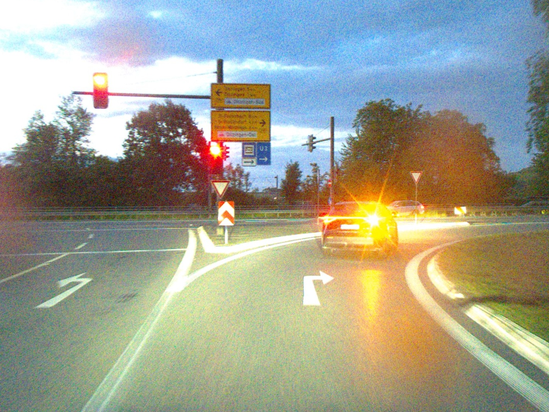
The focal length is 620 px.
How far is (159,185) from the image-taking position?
204ft

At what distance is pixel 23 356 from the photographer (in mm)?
6525

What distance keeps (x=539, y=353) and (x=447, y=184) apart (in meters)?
72.3

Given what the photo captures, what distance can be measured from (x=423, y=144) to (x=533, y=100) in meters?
55.5

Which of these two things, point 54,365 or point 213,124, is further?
point 213,124

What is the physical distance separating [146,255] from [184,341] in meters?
11.6

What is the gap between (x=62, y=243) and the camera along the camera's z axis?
24.6 meters

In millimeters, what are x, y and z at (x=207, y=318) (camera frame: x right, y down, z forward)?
(-930, 1482, 8581)

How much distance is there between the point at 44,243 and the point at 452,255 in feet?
52.6

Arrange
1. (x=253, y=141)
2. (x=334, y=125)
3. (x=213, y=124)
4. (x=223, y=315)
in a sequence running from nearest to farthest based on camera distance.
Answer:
1. (x=223, y=315)
2. (x=213, y=124)
3. (x=253, y=141)
4. (x=334, y=125)

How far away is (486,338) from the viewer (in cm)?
767

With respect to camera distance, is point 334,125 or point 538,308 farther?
point 334,125

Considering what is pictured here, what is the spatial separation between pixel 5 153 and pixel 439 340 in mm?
59988

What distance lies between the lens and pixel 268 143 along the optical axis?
26.0 meters

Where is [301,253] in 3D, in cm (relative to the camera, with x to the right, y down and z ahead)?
(83, 139, 1918)

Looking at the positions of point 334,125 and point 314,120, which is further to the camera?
point 334,125

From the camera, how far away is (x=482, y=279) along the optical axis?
12.5 meters

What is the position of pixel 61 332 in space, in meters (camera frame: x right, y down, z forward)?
(-2.69, 1.51, 7.76)

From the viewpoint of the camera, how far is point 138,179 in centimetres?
6161

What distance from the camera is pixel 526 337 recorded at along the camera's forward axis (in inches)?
285

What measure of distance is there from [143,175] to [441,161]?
34.8 metres

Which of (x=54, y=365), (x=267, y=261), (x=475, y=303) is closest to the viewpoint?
(x=54, y=365)

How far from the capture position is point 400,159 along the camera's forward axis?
70097 mm
